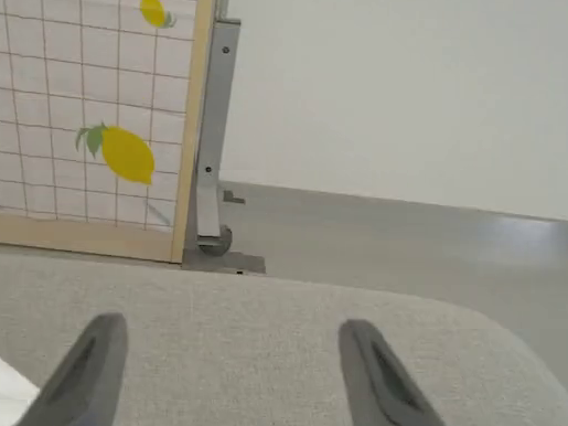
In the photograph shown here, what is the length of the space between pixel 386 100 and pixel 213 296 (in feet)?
2.329

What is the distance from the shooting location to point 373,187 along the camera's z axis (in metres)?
1.099

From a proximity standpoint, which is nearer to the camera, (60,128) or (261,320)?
(261,320)

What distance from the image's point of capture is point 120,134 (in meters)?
0.809

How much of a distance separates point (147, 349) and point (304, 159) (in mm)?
767

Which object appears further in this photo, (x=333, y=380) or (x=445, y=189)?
(x=445, y=189)

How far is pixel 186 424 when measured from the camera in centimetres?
27.3

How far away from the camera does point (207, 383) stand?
301 mm

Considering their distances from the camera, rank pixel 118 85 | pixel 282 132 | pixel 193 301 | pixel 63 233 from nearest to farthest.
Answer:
pixel 193 301
pixel 118 85
pixel 63 233
pixel 282 132

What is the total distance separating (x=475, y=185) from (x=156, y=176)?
62.8cm

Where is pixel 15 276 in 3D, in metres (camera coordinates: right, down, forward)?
(-0.181, 0.042, 0.348)

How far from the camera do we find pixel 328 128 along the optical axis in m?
1.019

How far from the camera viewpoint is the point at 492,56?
98.0 centimetres

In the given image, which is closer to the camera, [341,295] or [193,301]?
[193,301]

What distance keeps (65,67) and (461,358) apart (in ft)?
2.077

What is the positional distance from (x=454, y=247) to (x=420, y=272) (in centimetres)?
13.1

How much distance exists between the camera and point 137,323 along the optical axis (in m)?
0.331

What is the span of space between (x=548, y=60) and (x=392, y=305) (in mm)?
739

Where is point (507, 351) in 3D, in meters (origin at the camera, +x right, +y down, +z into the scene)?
(0.168, 0.105, 0.421)

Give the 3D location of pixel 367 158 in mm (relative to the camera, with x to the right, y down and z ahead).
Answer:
(154, -98, 1061)

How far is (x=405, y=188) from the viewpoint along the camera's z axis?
3.627ft

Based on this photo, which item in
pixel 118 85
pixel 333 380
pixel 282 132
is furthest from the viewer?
pixel 282 132

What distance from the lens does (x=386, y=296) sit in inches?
17.43
